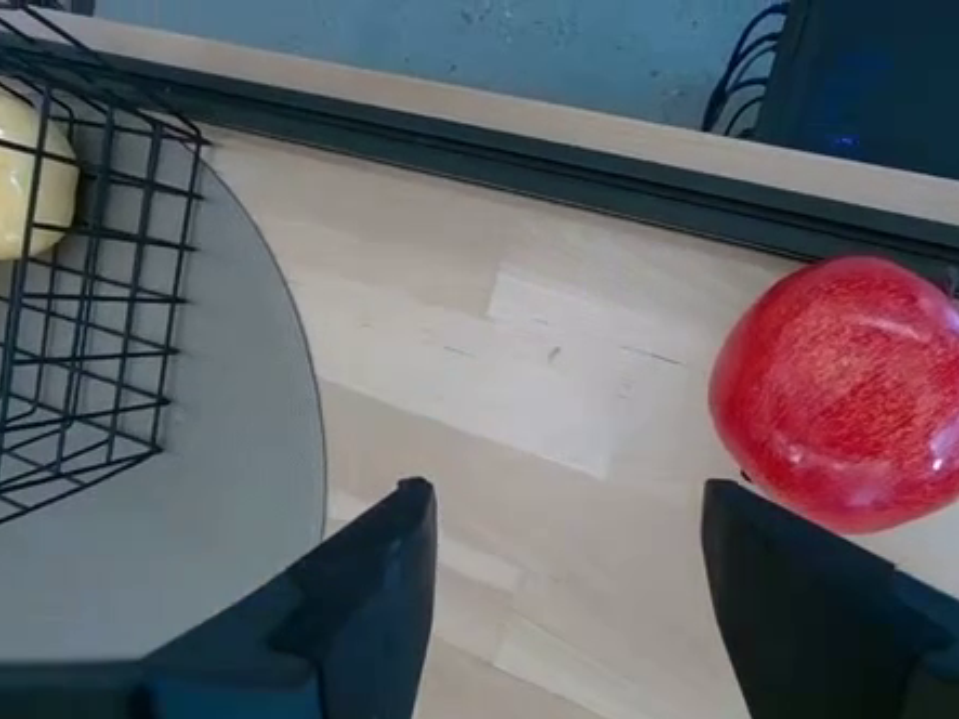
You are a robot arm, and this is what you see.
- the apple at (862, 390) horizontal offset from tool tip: right: 8.1 cm
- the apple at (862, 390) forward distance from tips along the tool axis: 7.5 cm
